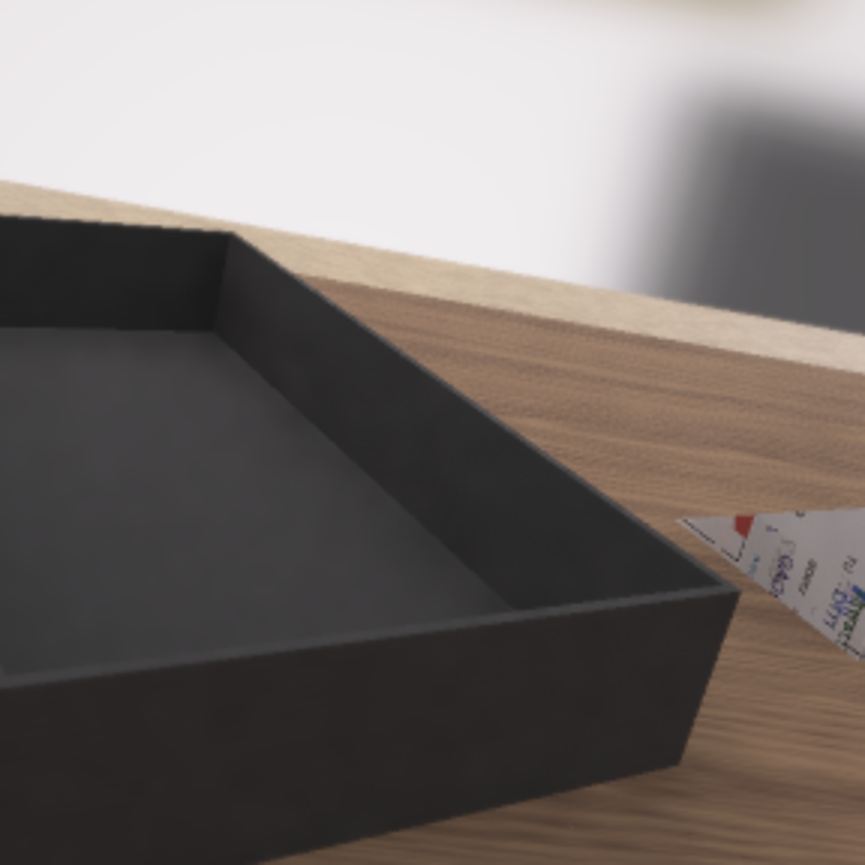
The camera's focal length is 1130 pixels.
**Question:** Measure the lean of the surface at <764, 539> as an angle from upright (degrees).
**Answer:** 0°.

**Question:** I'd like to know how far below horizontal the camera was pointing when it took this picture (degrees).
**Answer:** 21°.

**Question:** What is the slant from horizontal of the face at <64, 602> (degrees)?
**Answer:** 0°.

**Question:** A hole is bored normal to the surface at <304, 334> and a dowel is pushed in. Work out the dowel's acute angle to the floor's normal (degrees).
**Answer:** 90°.

